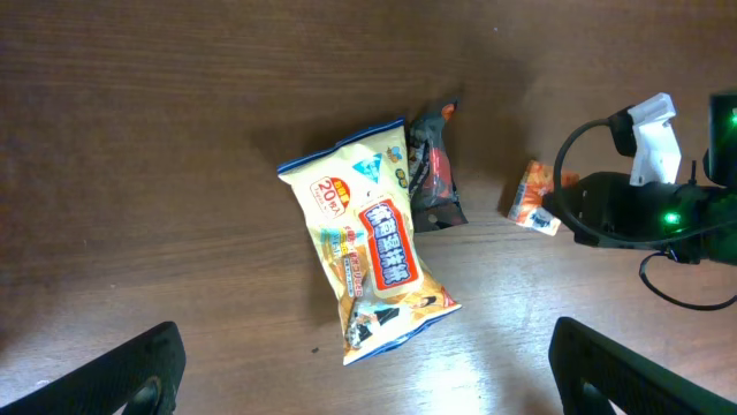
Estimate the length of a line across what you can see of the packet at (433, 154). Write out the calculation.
Real span ≈ 12.3 cm
Opposite edges: (430, 112), (440, 229)
Span in pixels = sqrt((440 - 430)^2 + (229 - 112)^2) = 117 px
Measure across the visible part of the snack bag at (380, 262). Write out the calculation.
Real span ≈ 20.9 cm
Opposite edges: (338, 142), (407, 339)
Span in pixels = sqrt((407 - 338)^2 + (339 - 142)^2) = 209 px
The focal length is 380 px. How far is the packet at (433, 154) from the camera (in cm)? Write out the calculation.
Distance = focal length * real span / span in pixels = 380 * 12.3 / 117 = 39.9 cm
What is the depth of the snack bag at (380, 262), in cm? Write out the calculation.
Distance = focal length * real span / span in pixels = 380 * 20.9 / 209 = 38.0 cm
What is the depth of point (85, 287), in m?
0.339
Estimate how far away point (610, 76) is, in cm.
45.7
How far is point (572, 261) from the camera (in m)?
0.478
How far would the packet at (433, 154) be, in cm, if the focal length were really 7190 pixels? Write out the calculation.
Distance = focal length * real span / span in pixels = 7190 * 12.3 / 117 = 755.9 cm
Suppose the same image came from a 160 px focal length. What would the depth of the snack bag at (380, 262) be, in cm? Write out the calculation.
Distance = focal length * real span / span in pixels = 160 * 20.9 / 209 = 16.0 cm
